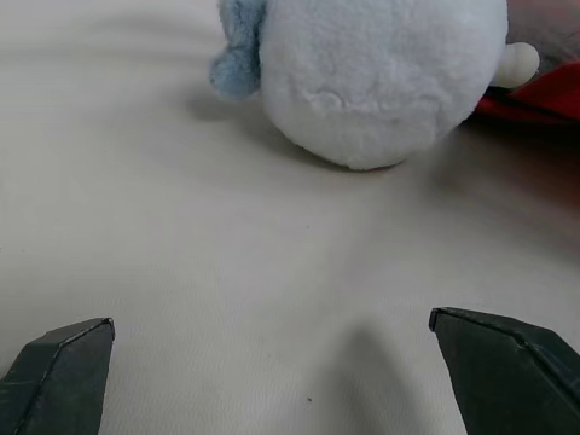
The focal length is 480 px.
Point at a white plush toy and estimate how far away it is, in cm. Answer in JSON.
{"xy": [370, 63], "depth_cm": 13.7}
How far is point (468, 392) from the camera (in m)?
0.089
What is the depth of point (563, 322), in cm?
13.8
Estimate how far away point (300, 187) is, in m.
0.165
